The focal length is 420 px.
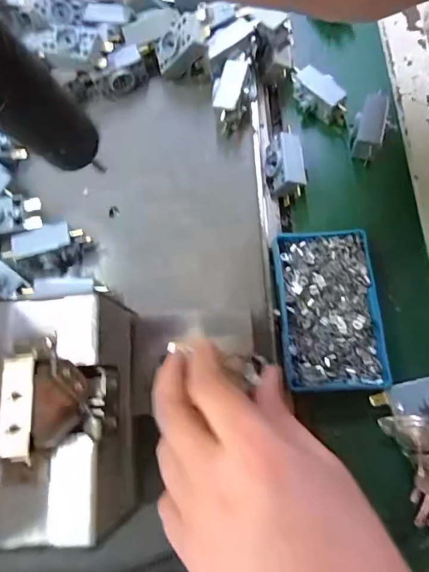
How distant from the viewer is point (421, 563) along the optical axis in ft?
0.866

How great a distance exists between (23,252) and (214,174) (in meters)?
0.163

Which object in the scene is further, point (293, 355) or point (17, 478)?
point (293, 355)

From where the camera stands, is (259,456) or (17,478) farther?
(17,478)

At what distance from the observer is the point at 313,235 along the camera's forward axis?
1.050 ft

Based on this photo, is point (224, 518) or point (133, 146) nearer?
point (224, 518)

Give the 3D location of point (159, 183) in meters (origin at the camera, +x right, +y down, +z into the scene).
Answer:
(-0.047, -0.088, 0.338)

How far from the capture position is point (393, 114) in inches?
13.61

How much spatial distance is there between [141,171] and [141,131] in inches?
1.43

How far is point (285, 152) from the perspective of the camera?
1.109 ft

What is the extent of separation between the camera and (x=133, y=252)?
33.3 centimetres

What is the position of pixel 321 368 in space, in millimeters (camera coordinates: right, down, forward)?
(76, 57, 309)

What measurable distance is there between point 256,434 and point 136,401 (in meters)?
0.114

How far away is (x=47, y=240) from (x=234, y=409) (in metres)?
0.201

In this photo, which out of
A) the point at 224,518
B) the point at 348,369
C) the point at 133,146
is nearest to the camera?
the point at 224,518

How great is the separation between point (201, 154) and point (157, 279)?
0.373 ft

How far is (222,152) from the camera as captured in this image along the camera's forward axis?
1.127 feet

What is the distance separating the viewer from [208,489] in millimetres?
186

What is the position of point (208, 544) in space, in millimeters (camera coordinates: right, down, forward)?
(-3, 106, 185)

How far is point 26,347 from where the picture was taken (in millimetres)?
236

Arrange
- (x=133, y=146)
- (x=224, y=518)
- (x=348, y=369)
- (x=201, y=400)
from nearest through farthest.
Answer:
(x=224, y=518), (x=201, y=400), (x=348, y=369), (x=133, y=146)

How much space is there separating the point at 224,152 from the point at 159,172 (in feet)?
0.191

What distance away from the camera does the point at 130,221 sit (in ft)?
1.098
